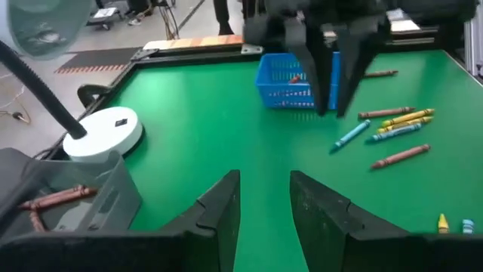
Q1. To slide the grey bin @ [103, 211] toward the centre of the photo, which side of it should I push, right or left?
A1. left

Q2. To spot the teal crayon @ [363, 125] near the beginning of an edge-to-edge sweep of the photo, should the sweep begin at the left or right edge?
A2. right

